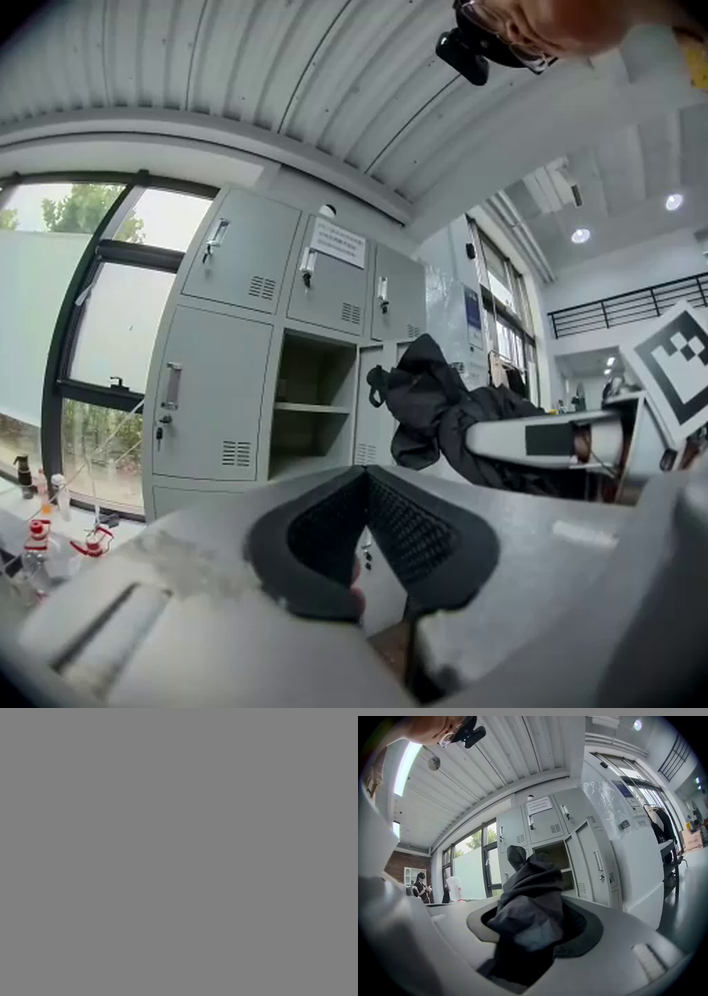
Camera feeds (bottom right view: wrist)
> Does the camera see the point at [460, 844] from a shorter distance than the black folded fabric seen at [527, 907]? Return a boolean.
false
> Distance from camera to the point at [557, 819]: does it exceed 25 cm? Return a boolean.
true
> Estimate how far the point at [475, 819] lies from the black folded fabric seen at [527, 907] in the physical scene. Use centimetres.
It comes to 229.5 cm.
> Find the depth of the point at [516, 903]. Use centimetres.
The camera is 6.9 cm from the point at [516, 903].
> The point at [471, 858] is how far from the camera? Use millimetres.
1855 mm.
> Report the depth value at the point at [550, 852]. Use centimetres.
Looks like 96.9 cm.
